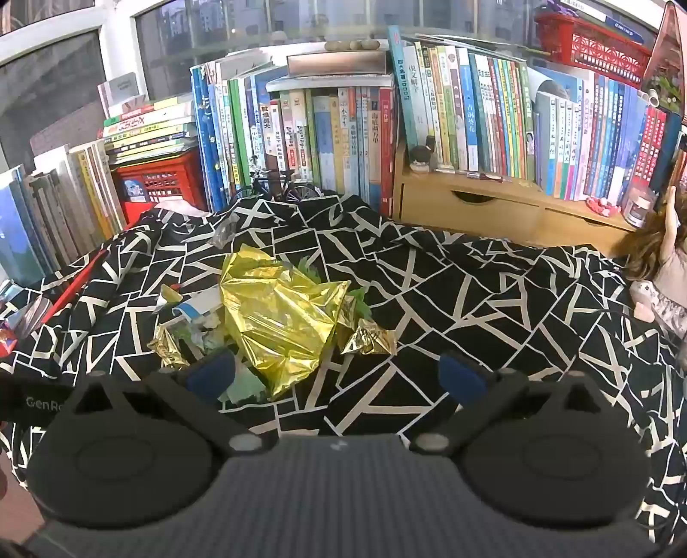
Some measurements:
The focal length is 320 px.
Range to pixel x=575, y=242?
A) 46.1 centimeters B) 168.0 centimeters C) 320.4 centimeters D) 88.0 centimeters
A) 46.1 centimeters
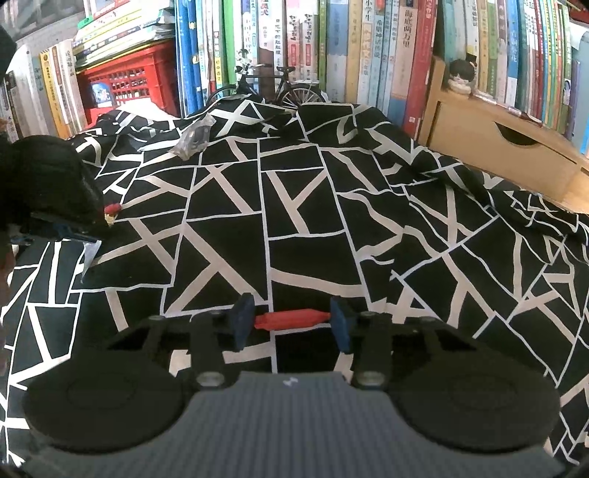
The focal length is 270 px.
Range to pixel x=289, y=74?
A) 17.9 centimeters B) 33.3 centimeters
B) 33.3 centimeters
